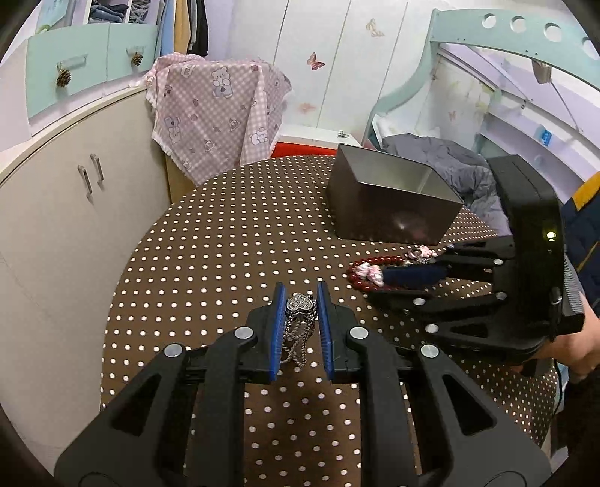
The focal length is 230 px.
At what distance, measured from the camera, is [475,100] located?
1358 millimetres

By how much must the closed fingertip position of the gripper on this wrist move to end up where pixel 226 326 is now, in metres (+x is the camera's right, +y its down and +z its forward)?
(-0.051, 0.030, 0.014)

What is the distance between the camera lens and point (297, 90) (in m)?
1.394

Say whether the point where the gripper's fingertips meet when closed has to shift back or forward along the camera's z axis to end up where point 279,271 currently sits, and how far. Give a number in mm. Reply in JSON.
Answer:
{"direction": "forward", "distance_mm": 60}

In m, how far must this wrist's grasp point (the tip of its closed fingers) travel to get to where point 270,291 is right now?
0.051

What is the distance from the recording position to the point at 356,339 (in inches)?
2.79

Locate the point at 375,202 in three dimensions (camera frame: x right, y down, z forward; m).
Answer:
(0.068, -0.028, 0.206)

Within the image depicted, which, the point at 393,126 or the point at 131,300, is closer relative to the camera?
the point at 131,300

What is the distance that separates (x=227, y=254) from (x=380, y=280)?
0.133m

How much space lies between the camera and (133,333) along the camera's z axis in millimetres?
119

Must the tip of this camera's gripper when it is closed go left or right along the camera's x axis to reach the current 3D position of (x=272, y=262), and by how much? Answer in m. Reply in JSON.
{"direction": "left", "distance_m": 0.024}

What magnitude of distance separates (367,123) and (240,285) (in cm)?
174.5

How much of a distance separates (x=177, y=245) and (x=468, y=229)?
410mm

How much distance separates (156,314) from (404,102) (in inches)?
74.79

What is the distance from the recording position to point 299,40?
114.0cm

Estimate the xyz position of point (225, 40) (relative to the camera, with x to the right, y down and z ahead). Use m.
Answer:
(-0.485, -1.218, 1.038)

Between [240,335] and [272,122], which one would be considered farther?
[272,122]

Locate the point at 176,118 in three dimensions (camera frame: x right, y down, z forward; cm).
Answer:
(-52.5, -47.8, 78.8)

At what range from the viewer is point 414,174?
11.29 inches

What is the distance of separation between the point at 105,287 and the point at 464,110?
2.579 m

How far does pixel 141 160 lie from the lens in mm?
737

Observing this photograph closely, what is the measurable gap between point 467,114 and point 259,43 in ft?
5.853

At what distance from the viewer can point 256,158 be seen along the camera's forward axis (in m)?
0.869

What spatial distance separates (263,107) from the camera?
78.8cm

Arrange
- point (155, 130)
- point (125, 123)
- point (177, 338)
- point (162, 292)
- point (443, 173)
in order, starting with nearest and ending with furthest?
point (177, 338) < point (162, 292) < point (125, 123) < point (155, 130) < point (443, 173)

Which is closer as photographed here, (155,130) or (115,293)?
(115,293)

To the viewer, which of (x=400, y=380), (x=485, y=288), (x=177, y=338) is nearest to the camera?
(x=400, y=380)
